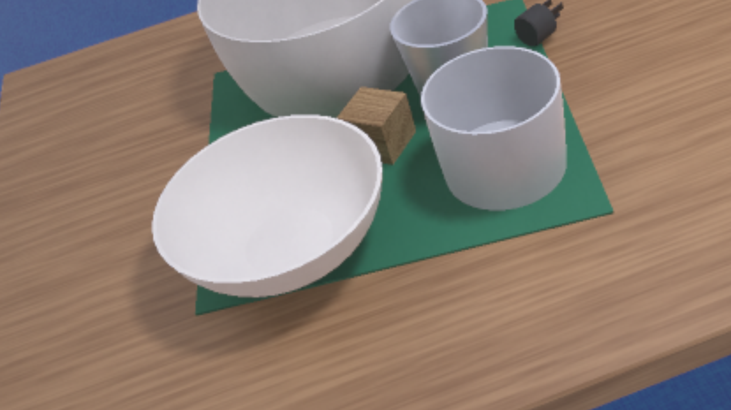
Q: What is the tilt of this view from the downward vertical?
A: 48 deg
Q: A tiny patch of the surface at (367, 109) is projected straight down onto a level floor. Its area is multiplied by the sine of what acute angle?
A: 90 deg
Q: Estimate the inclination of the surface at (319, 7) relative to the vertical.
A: 18 deg
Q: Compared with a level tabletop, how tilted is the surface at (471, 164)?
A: 88 deg
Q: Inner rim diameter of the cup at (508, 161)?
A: 0.09 metres
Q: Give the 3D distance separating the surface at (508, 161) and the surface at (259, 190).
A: 0.20 metres
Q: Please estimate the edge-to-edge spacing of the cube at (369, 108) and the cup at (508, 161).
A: 0.04 metres
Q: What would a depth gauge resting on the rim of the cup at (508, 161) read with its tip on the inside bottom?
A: 0.07 metres
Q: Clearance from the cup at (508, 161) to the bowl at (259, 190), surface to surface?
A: 0.04 metres
